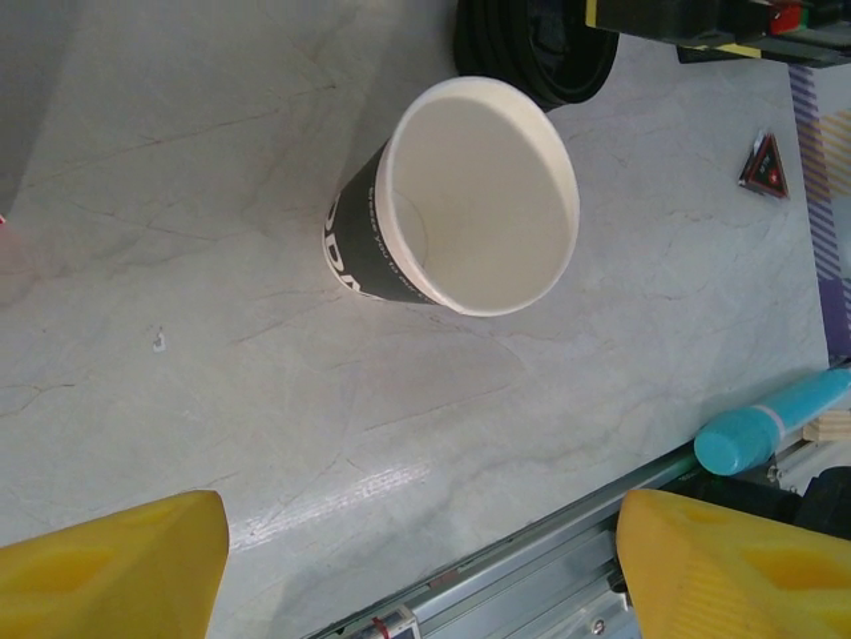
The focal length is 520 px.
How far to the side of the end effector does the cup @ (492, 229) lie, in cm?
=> That's 3 cm right.
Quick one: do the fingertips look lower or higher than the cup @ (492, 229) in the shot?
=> The fingertips are lower in the shot.
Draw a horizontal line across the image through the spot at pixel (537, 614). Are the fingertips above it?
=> Yes.
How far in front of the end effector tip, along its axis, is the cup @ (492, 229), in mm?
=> About 161 mm, forward only.
